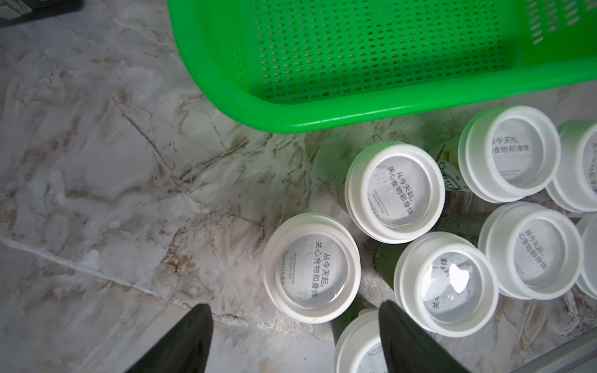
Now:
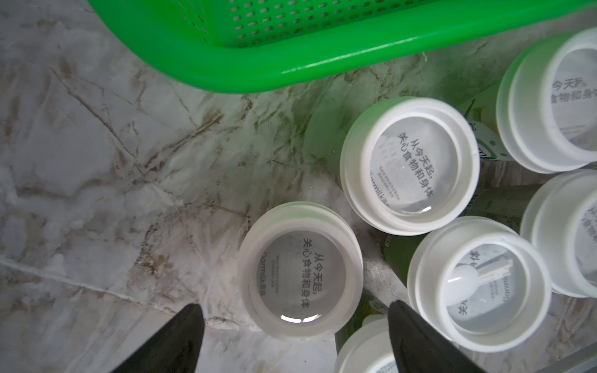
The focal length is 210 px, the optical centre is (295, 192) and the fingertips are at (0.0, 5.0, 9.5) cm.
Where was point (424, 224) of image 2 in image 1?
[407, 234]
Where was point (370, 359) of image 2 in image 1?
[364, 340]
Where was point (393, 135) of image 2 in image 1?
[384, 168]
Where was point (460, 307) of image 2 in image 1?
[434, 303]
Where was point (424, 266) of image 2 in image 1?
[406, 268]
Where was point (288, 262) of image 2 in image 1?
[303, 259]
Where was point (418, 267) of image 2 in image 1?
[402, 269]
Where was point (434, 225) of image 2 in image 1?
[414, 235]
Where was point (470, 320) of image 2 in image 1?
[441, 313]
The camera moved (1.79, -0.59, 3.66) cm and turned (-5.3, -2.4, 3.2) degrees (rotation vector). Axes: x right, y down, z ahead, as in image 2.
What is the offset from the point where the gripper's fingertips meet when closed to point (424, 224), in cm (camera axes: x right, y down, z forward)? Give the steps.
Same point in image 1: (407, 234)
Lens distortion: small
Corrected for the turn = (407, 234) rotated by (5.3, 2.4, -3.2) degrees = (419, 208)
Parallax in y = 208 - 224 = -16 px
Pixels from centre = 208 - 192 = 16 px
Depth = (focal length × move down - pixels from centre × move ahead) / parallax = (210 × (-0.59) - 16 × 3.66) / (-16) = (-123.9 - 58.56) / (-16) = -182.46 / (-16) = 11.4 cm
Right of the camera ≈ 7.1 cm
Down from the camera ≈ 1.6 cm
Offset = (right, down, depth) - fingertips = (7.1, 1.6, 11.4) - (0.0, 5.0, 9.5) = (7.1, -3.4, 1.9) cm
Would closing now pinch that exact spot? no
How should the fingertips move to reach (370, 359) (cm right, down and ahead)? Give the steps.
Same point in image 1: (364, 340)
Lens distortion: small
Corrected for the turn = (364, 340) rotated by (5.3, 2.4, -3.2) degrees = (377, 311)
Parallax in y = 311 - 359 = -48 px
Pixels from centre = 311 - 192 = 119 px
Depth = (focal length × move down - pixels from centre × move ahead) / parallax = (210 × (-0.59) - 119 × 3.66) / (-48) = (-123.9 - 435.54) / (-48) = -559.44 / (-48) = 11.7 cm
Right of the camera ≈ 4.2 cm
Down from the camera ≈ 8.7 cm
Offset = (right, down, depth) - fingertips = (4.2, 8.7, 11.7) - (0.0, 5.0, 9.5) = (4.2, 3.7, 2.2) cm
Would closing now pinch that exact spot? no
